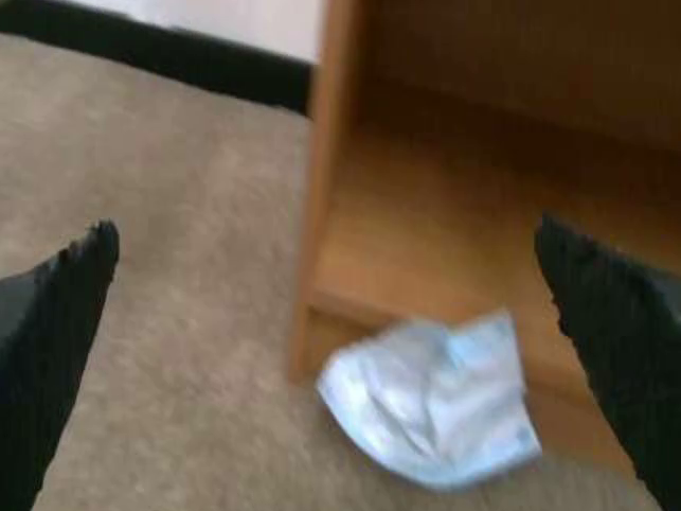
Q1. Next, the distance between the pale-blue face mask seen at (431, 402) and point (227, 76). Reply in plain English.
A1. Approximately 43.0cm.

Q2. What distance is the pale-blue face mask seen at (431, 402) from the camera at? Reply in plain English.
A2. Around 35.5cm.

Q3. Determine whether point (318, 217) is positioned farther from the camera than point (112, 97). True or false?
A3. False

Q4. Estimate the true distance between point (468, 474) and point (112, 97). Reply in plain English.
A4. That's roughly 50.6cm.

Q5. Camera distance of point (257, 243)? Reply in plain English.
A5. Looks like 49.1cm.

